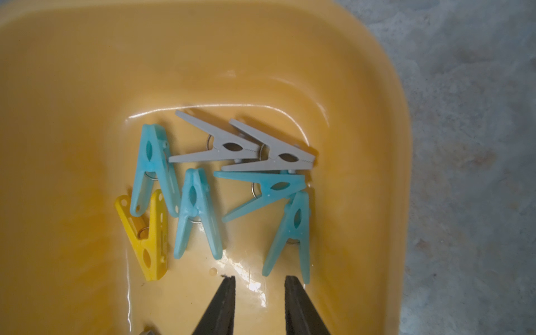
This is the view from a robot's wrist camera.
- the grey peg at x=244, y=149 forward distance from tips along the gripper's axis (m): 0.044
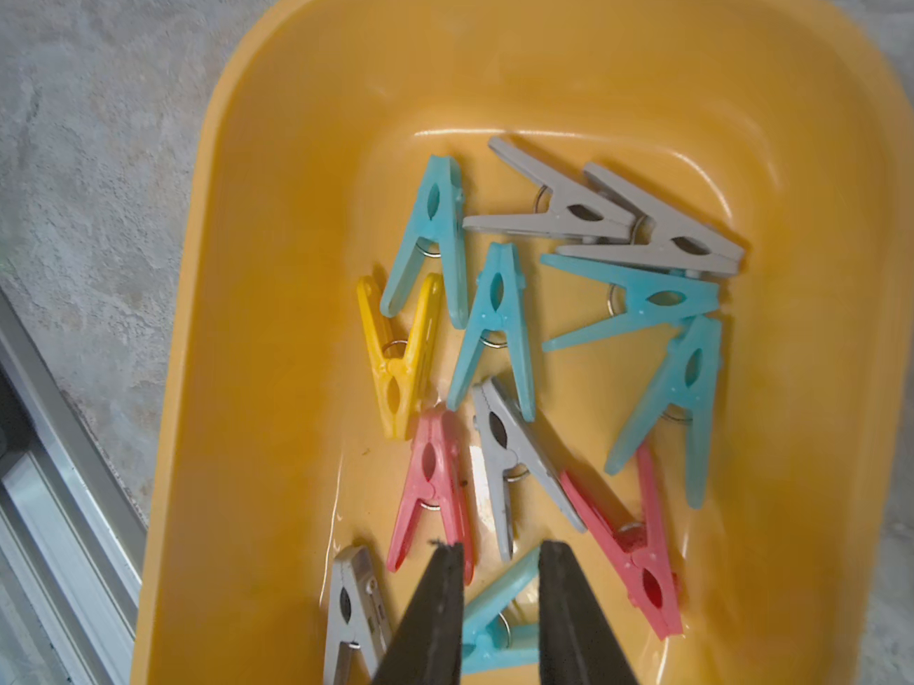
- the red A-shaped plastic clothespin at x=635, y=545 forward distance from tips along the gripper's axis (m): 0.039
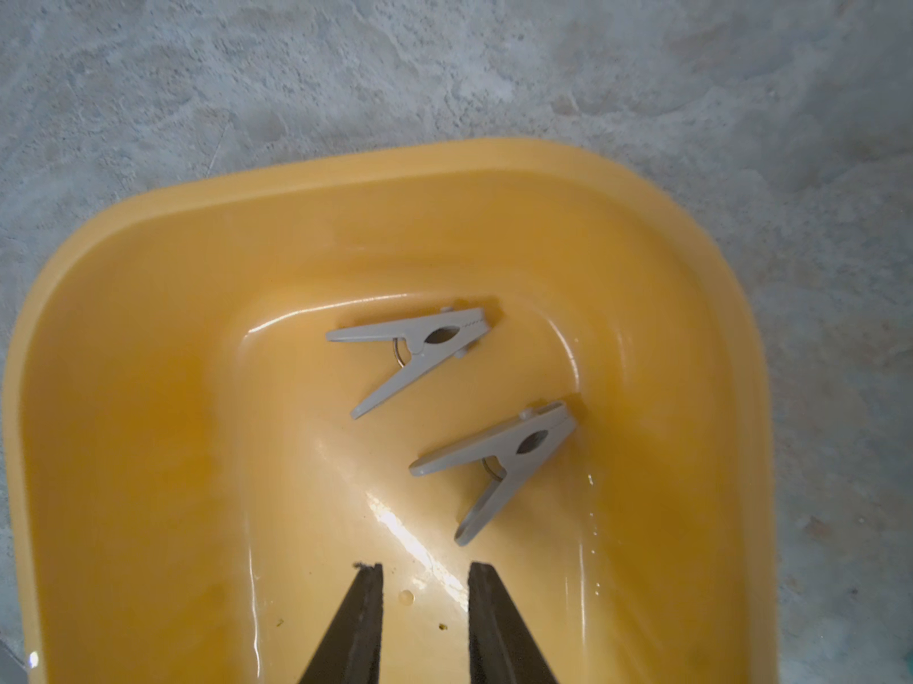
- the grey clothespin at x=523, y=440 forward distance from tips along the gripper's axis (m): 0.040
